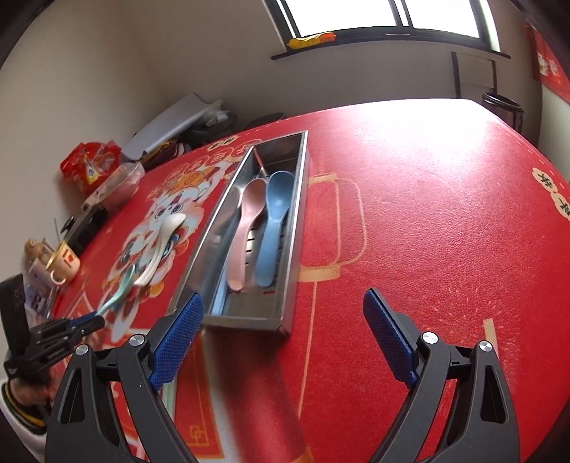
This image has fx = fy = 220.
**If you measured straight from the metal tray at (228,199) to the tabletop at (428,213) with a ruler, what would you get? Round it.**
21 centimetres

**What is the Euclidean distance between the spot at (184,341) and the spot at (414,209)? Round it.**
21 centimetres

**Let me know the depth of the metal tray at (228,199). Round it.**
24 centimetres

**Any idea how far the spot at (166,67) is from the spot at (286,175)? Round it.**
140 centimetres

**What's the distance from my viewpoint to the tabletop at (428,213)? Round it.**
18 centimetres

**Give an estimate of the distance between the spot at (391,246) and the spot at (304,93). Round it.**
116 centimetres

**How far from the camera would you say the spot at (286,175) is? Round it.**
26 centimetres

